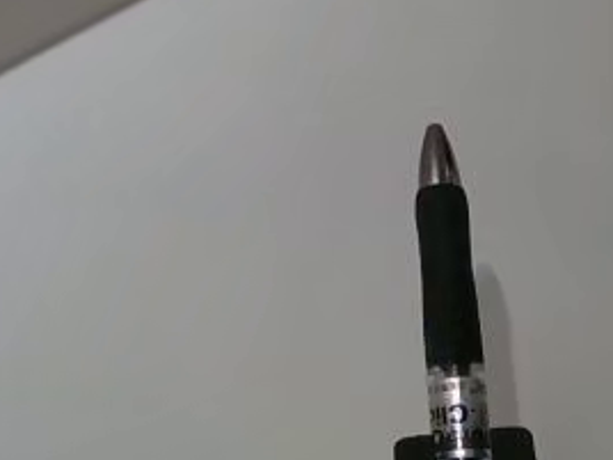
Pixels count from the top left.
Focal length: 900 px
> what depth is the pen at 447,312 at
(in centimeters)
~17.7 cm
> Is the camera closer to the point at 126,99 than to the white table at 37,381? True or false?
false
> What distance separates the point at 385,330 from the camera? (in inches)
~10.6 in
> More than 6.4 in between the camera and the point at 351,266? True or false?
true
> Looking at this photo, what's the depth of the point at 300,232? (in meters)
~0.297 m
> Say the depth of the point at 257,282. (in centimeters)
~29.1 cm
